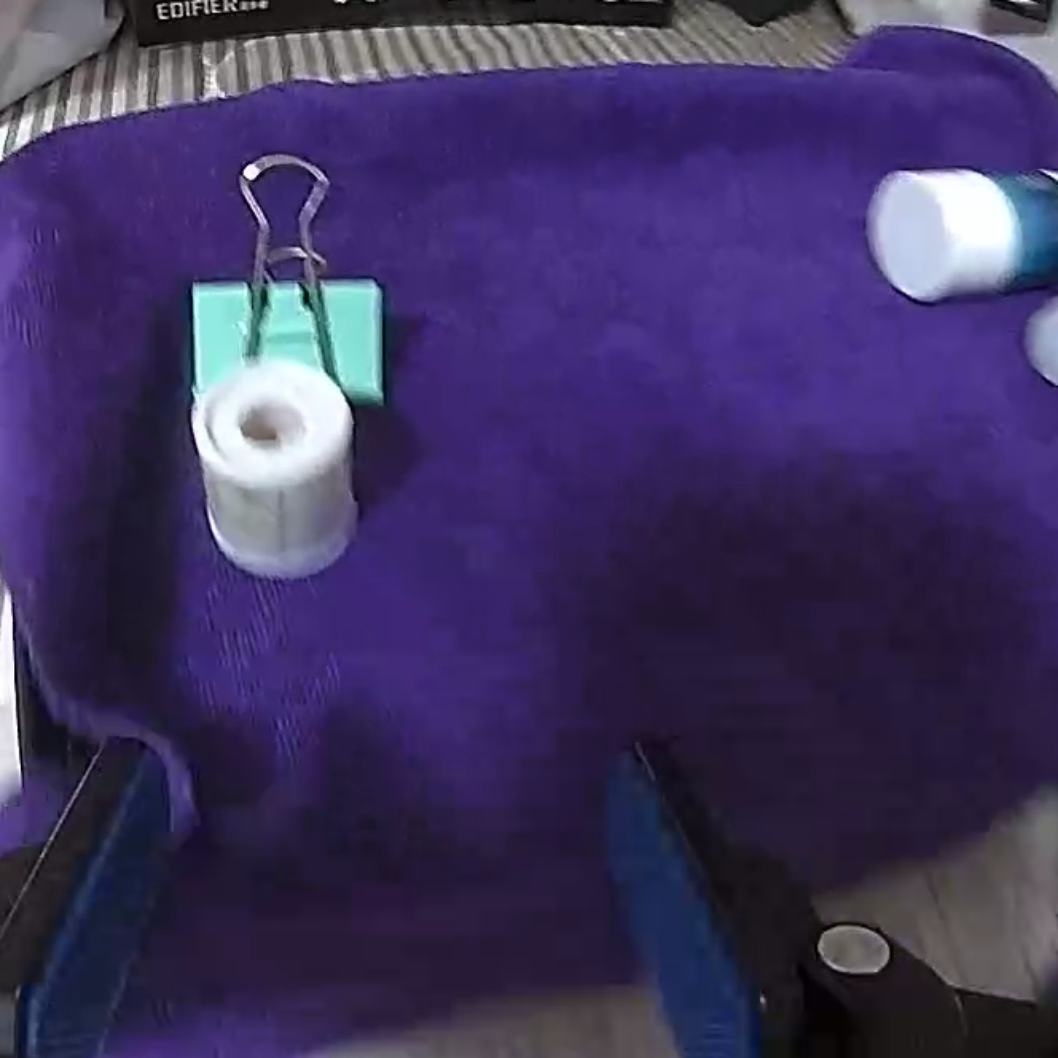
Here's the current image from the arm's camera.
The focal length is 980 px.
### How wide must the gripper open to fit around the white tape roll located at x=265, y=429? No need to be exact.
1 inch

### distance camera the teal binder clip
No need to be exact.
8 inches

